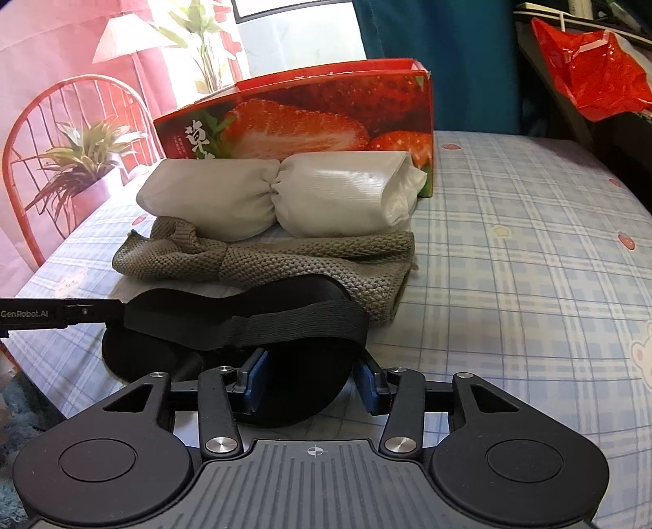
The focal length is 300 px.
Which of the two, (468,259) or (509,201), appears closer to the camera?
(468,259)

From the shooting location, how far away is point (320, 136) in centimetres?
26.2

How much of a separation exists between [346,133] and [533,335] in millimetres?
226

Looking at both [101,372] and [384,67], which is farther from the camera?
[384,67]

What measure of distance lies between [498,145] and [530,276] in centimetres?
30.4

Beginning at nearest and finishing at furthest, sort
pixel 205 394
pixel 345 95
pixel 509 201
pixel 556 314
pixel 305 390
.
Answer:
pixel 205 394 < pixel 305 390 < pixel 556 314 < pixel 345 95 < pixel 509 201

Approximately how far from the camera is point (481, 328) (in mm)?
168

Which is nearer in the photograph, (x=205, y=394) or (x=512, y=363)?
(x=205, y=394)

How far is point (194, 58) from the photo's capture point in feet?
2.181

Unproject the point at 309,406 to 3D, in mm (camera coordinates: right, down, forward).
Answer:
(-1, 54, 127)

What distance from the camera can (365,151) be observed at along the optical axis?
0.780 ft

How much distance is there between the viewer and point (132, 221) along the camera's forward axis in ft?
1.290

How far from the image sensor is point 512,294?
179 mm

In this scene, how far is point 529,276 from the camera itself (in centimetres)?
18.6

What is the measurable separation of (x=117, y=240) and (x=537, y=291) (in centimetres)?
47.8

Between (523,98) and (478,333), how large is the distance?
0.497m

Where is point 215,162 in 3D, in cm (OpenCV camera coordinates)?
(-9.5, -12.2, 27.6)

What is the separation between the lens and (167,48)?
56.5 cm

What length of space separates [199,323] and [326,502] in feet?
0.495

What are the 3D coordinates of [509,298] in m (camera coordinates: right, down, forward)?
(0.136, 0.009, 0.178)

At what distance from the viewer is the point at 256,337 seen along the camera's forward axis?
14.4 cm

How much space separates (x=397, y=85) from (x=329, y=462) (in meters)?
0.265

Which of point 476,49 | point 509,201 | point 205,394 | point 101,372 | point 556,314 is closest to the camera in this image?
point 205,394
